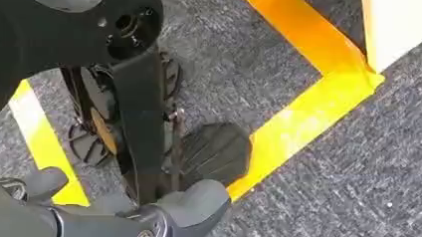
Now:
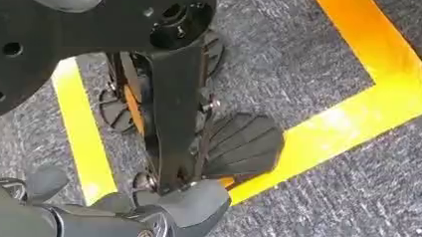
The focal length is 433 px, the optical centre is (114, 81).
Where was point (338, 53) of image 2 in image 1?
[285, 53]
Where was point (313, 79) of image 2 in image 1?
[266, 81]
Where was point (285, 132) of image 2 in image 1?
[250, 136]
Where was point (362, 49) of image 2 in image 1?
[305, 46]
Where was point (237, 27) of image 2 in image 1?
[188, 46]
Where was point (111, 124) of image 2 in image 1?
[85, 159]
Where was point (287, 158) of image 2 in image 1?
[257, 160]
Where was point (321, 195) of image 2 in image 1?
[296, 189]
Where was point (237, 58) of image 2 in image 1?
[193, 74]
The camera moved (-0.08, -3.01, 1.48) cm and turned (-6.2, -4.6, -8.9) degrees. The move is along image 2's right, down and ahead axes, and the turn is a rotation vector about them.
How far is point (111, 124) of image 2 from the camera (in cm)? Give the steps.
In image 1: (85, 159)
Lens distortion: small
Corrected for the turn = (85, 159) rotated by (6.2, 4.6, 8.9) degrees = (112, 109)
Shift in y = 109 - 124 = -15 px
Pixels from centre = 109 - 81 = 28 px
Depth = (focal length * move down - pixels from centre * move ahead) / shift = (433 * (-3.01) - 28 * 1.48) / (-15) = (-1303.33 - 41.44) / (-15) = -1344.77 / (-15) = 89.7 cm
